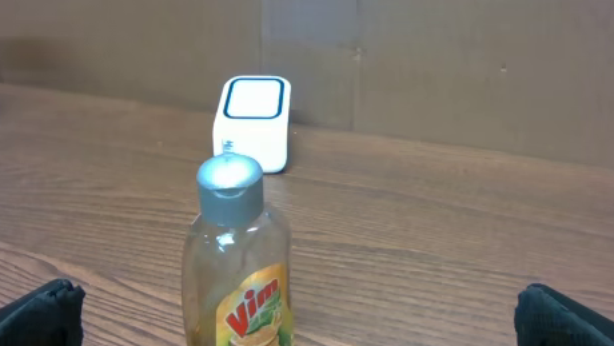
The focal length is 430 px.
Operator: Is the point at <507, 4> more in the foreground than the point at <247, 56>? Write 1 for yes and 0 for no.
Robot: 1
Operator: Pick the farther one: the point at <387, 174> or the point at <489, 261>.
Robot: point at <387, 174>
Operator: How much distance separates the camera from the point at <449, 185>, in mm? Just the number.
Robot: 515
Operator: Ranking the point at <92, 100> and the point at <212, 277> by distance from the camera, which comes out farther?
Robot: point at <92, 100>
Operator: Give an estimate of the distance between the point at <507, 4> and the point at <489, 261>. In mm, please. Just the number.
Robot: 315
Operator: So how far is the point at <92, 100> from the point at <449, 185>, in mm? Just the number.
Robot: 627
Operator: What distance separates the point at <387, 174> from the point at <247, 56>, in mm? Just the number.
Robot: 294
